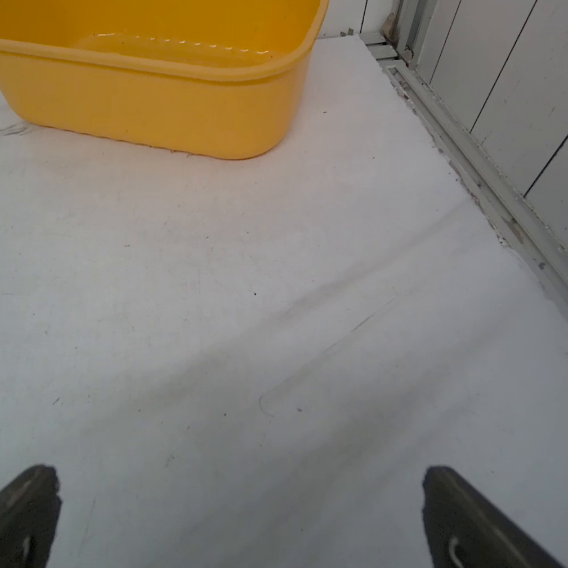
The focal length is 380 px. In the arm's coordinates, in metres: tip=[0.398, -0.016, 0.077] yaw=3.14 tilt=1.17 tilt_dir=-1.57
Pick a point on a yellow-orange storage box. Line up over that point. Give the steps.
Yellow-orange storage box: pixel (146, 90)
Where the gripper would land: (245, 527)
Error right in the picture ≈ -0.059 m
Error up in the picture ≈ 0.202 m
Picture right, in the arm's axes = (cos(yaw), sin(yaw)) = (cos(3.14), sin(3.14)) = (-1.000, 0.002)
Picture up, in the arm's axes = (-sin(yaw), cos(yaw)) = (-0.002, -1.000)
Move = error right × picture right + error up × picture up = -0.059 × (-1.000, 0.002) + 0.202 × (-0.002, -1.000) = (0.059, -0.202) m
Goal = tip + move = (0.398, -0.016) + (0.059, -0.202) = (0.457, -0.218) m
Length of the move = √(0.059² + (-0.202)²) = 0.210 m
Lined up before the move (within 0.02 m)? 0.210 ≥ 0.02, so no
